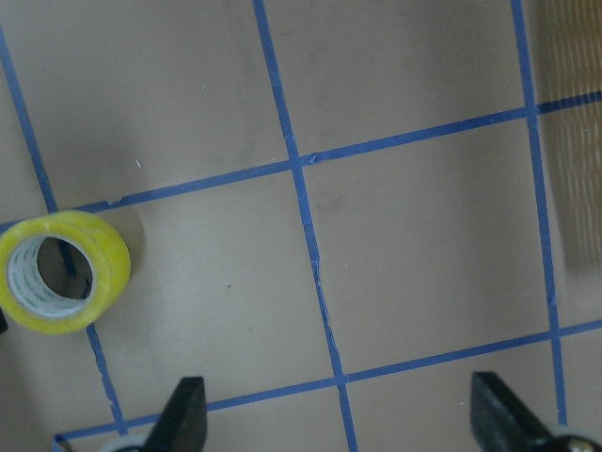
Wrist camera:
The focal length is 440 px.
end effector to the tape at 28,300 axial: 24.5 centimetres
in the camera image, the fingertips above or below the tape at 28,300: below
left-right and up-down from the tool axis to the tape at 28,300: left 27.3 centimetres; down 3.7 centimetres
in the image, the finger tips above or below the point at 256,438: above
